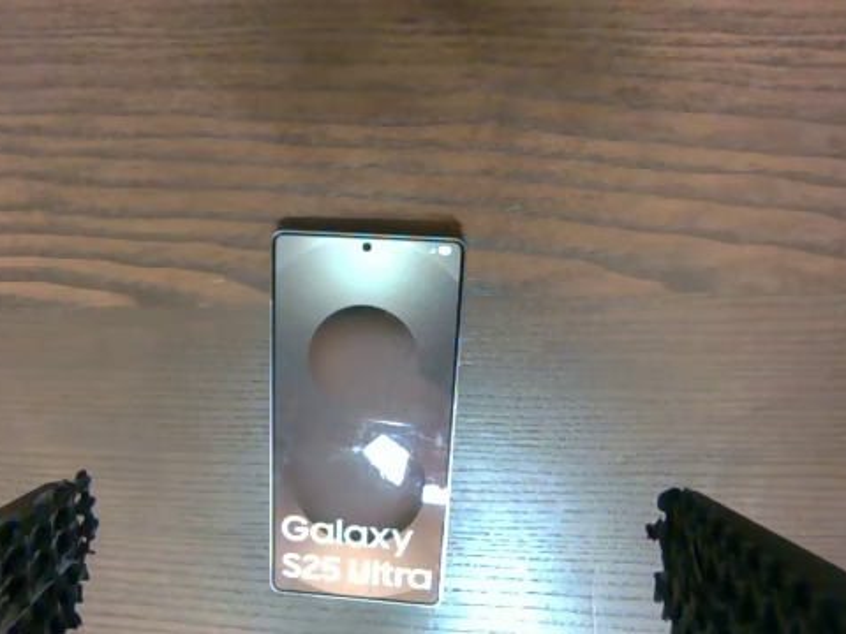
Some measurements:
How much space is there between your fingertips and the phone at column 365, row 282? Answer in cm. Answer in a sentence.
The separation between the fingertips and the phone measures 14.1 cm.
